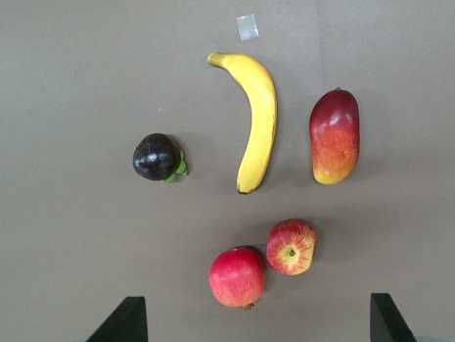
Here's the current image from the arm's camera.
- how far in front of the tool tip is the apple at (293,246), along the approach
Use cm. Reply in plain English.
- The along-axis distance from the fingertips to the apple at (293,246) works out to 31.2 centimetres.
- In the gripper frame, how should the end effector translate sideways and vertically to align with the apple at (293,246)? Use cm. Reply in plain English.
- To center the apple at (293,246) on the tool axis, the gripper moves 2.0 centimetres right and 7.5 centimetres down.
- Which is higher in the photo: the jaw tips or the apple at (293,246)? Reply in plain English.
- The apple at (293,246) is higher in the photo.
